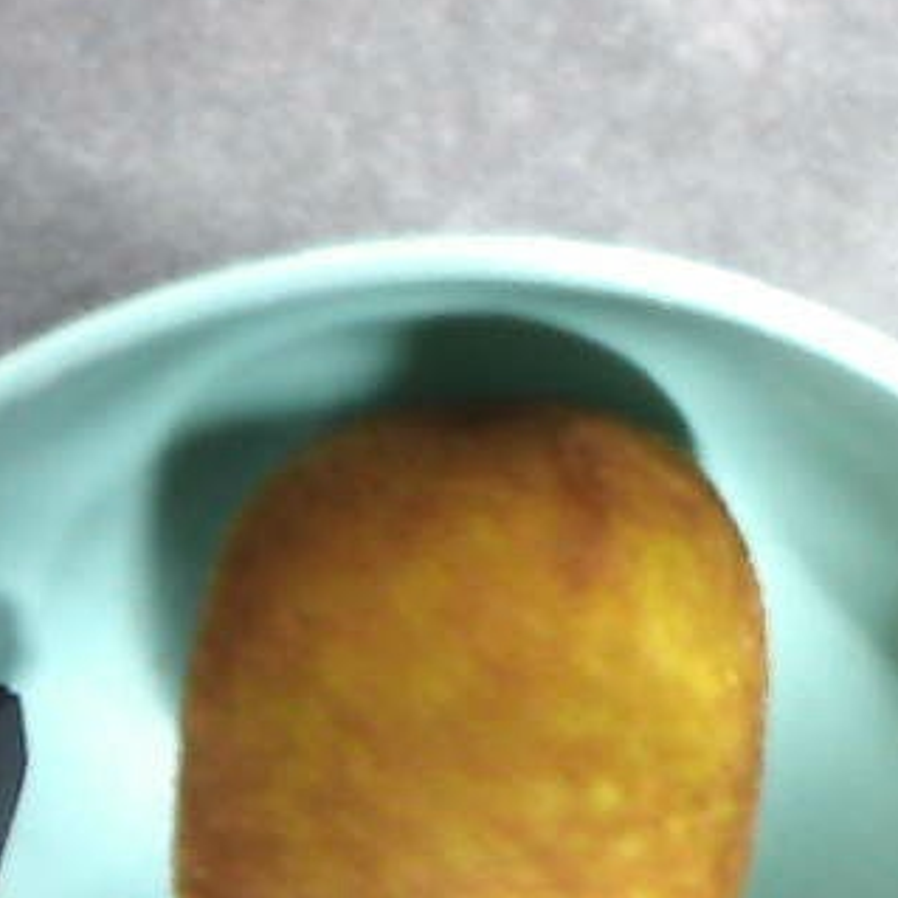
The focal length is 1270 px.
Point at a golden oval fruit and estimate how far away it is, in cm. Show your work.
Pixel: (468, 730)
Edge pixels: (181, 740), (764, 740)
Size in pixels = 764 - 181 = 583 px
Actual size ≈ 5.5 cm
Depth = focal length · actual size / size in pixels = 1270 · 5.5 / 583 = 12.0 cm
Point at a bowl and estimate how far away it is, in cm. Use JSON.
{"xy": [890, 434], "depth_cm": 12.2}
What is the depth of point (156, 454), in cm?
12.9
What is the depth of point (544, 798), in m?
0.112
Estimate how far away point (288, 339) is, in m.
0.125
